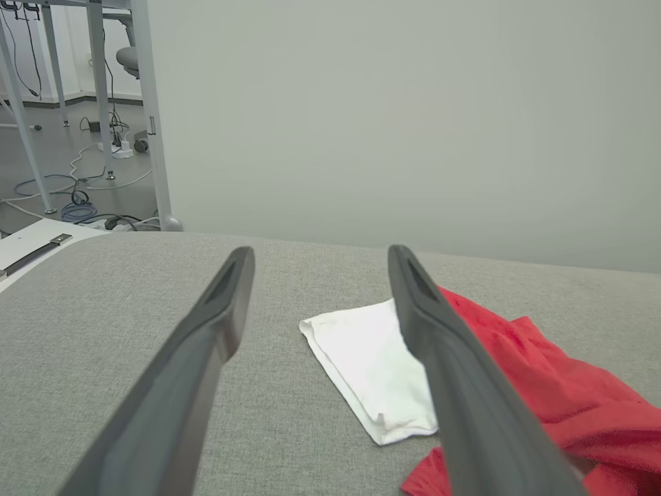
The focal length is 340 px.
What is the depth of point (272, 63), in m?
0.563
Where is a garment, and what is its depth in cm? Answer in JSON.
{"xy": [374, 369], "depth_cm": 27.8}
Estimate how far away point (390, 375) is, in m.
0.274
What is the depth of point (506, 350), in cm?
25.3
